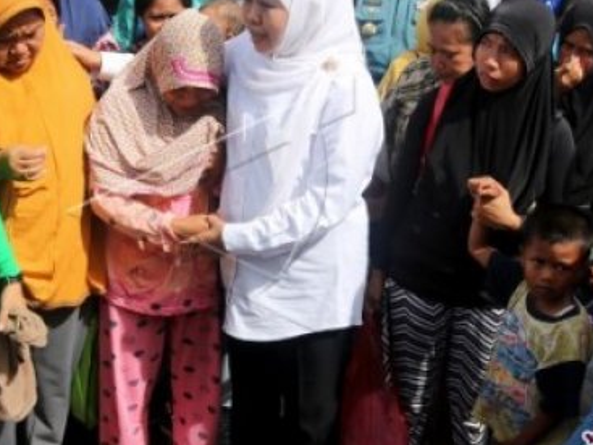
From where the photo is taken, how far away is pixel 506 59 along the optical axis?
2820 millimetres

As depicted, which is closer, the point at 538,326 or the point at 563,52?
the point at 538,326

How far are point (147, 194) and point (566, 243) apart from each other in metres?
1.24

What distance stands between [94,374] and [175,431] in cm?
35

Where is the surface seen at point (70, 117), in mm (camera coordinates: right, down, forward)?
(-702, -327, 2833)

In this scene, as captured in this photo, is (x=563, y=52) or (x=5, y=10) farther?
(x=563, y=52)

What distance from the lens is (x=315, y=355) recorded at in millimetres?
2873

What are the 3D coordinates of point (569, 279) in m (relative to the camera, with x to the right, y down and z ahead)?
(0.78, 0.16, 2.77)

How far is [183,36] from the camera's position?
2.77 meters

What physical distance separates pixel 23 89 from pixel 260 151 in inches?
28.9

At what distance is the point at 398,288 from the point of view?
3.11m

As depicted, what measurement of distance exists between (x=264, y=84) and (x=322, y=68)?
176mm

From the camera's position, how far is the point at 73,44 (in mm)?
3376

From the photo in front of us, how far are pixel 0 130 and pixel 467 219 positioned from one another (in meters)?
1.46

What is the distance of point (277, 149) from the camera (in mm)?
2721

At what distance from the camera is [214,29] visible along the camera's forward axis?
9.37 feet

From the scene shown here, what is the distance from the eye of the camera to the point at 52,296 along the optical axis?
9.39 feet

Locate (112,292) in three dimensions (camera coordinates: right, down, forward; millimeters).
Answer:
(-606, 229, 3018)

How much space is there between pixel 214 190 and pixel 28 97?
664 mm

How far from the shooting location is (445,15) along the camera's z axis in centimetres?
313
